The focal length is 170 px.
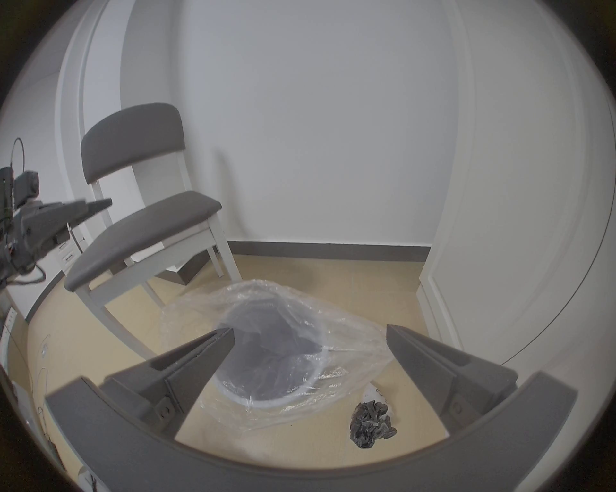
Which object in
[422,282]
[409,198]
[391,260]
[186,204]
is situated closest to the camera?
[186,204]

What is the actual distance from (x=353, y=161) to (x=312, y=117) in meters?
0.22

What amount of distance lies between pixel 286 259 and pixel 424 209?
0.69 metres

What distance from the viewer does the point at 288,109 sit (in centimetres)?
49.2

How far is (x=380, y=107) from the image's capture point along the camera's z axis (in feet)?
1.43

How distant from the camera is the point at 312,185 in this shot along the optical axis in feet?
2.11

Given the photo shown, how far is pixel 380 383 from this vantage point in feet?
1.15

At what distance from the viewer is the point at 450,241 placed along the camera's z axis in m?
0.36

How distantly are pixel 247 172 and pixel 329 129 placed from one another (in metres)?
0.37

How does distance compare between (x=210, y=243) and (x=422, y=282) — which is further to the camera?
(x=422, y=282)

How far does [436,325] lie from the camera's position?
1.293 ft

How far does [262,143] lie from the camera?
0.58 m

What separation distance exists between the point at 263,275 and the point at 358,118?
2.482 ft

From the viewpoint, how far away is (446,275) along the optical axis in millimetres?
370

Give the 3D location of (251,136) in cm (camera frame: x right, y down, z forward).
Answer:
(-22.6, -43.2, 56.6)

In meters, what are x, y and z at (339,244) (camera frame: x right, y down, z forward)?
(0.146, -0.005, 0.768)

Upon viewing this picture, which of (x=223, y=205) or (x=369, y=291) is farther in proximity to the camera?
(x=223, y=205)

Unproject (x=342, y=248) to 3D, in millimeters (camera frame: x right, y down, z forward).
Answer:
(162, 12, 775)

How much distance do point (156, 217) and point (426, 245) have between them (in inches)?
38.51

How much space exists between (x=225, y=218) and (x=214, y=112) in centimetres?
50.7

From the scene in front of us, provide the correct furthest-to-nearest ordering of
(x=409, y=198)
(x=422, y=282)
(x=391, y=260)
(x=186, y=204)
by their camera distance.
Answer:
(x=391, y=260)
(x=409, y=198)
(x=422, y=282)
(x=186, y=204)

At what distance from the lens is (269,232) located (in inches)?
31.64
